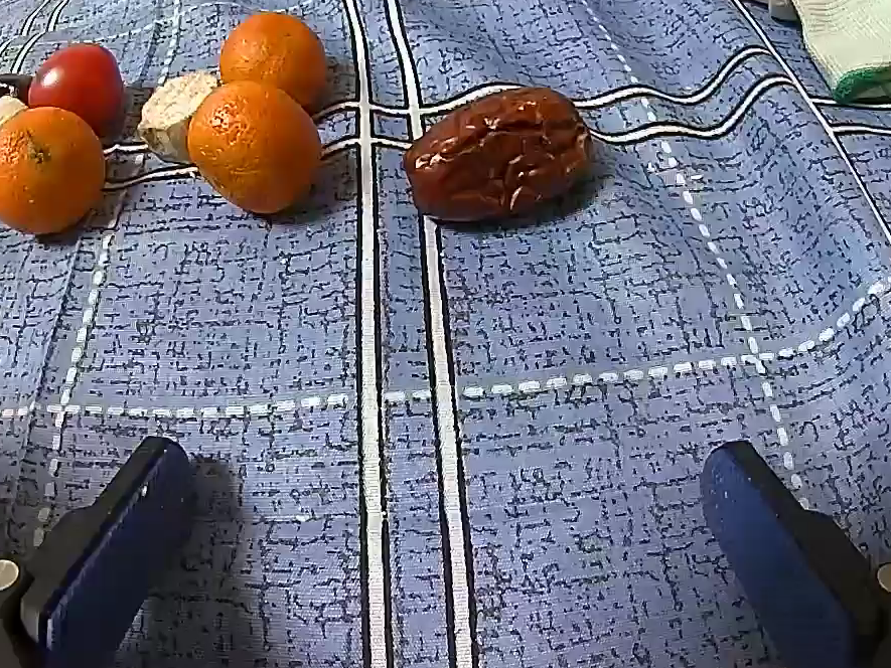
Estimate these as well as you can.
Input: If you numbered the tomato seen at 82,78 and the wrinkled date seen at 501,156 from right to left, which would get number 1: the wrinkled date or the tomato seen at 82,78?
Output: The wrinkled date
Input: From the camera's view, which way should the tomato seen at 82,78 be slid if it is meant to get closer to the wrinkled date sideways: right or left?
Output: Right
